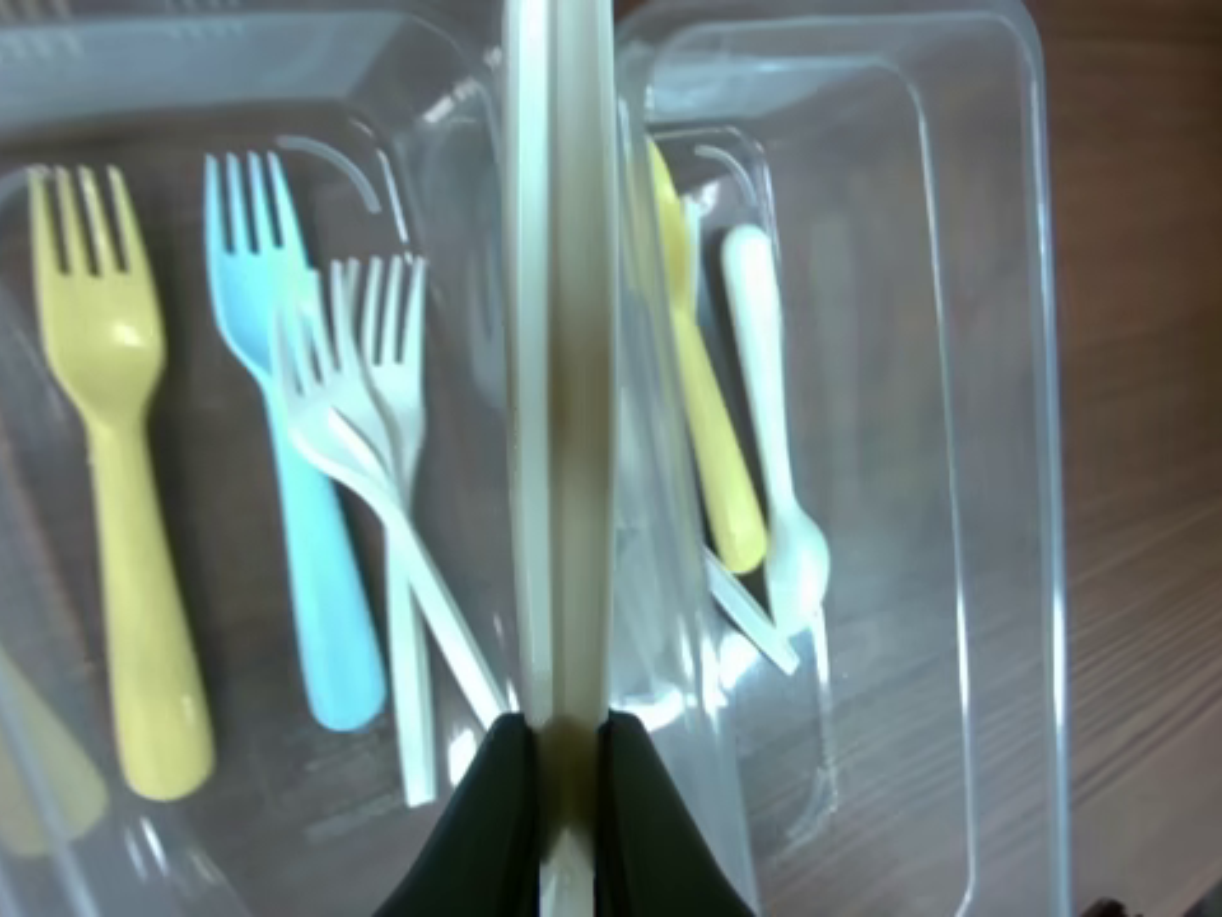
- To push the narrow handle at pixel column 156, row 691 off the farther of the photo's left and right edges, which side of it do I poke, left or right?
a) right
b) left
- b
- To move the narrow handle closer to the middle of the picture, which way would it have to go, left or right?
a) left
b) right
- b
